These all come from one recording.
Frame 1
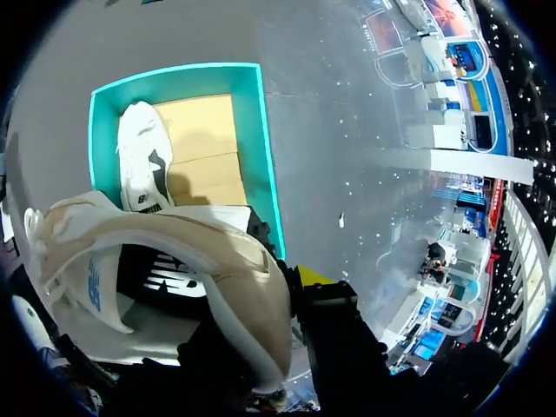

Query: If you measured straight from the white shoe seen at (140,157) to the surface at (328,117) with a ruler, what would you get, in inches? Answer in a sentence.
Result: They're about 20.3 in apart.
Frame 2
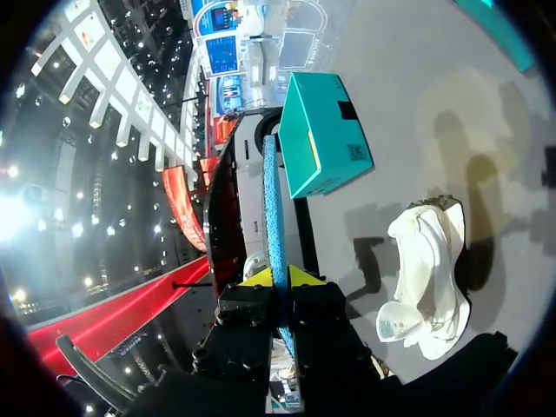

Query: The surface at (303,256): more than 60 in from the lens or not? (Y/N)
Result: Y.
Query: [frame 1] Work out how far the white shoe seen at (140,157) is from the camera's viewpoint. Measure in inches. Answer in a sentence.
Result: The white shoe seen at (140,157) sits about 9.2 in away.
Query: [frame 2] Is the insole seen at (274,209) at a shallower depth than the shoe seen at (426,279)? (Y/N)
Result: Y.
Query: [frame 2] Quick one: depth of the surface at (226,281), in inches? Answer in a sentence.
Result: That's 101.4 in.
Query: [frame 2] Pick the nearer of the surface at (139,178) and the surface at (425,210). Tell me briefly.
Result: Looks like the surface at (425,210).
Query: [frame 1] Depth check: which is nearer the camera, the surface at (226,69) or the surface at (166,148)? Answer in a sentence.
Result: The surface at (226,69) is closest.
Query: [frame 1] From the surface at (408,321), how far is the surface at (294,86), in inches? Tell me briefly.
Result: Approximately 215.4 in.
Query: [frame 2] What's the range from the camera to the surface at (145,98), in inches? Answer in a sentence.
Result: I'd say 186.3 in.
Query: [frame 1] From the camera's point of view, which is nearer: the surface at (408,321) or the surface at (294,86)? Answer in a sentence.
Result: That would be the surface at (294,86).
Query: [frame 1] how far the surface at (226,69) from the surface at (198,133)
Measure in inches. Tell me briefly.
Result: Roughly 6.1 in in a straight line.
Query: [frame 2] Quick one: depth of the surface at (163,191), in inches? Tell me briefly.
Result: 236.2 in, roughly.
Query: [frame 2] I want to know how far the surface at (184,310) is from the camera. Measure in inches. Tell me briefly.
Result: 209.5 in.
